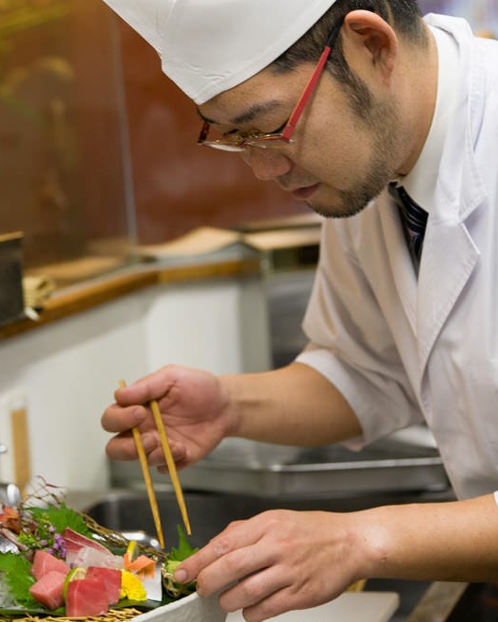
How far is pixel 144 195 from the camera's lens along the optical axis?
2.79 metres

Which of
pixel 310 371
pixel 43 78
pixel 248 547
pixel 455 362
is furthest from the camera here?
pixel 43 78

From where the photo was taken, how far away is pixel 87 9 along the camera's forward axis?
8.52ft

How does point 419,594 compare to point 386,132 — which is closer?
point 386,132

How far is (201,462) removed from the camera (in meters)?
2.40

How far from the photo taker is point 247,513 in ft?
7.62

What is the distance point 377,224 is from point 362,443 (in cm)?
36

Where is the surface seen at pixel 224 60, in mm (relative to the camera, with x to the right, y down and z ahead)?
(-28, -288, 1390)

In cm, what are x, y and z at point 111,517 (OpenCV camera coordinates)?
(-25, 38, 223)

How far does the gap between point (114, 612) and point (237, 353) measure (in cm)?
160

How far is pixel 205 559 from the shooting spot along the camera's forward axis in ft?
4.19

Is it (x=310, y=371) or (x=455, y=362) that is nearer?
(x=455, y=362)

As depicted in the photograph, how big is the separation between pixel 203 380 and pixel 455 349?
1.16 feet

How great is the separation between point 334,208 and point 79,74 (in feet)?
4.04

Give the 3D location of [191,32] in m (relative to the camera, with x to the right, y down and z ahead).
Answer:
(-0.07, -0.33, 1.41)

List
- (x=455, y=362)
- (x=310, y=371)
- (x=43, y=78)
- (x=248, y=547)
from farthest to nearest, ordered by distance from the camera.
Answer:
(x=43, y=78), (x=310, y=371), (x=455, y=362), (x=248, y=547)

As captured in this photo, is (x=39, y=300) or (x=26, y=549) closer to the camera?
(x=26, y=549)

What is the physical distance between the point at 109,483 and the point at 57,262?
0.47 metres

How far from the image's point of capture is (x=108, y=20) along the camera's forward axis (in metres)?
2.69

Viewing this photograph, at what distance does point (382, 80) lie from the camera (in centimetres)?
143

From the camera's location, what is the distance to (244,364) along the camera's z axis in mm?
2806

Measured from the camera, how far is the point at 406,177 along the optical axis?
5.21 feet

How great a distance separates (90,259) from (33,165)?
0.98ft
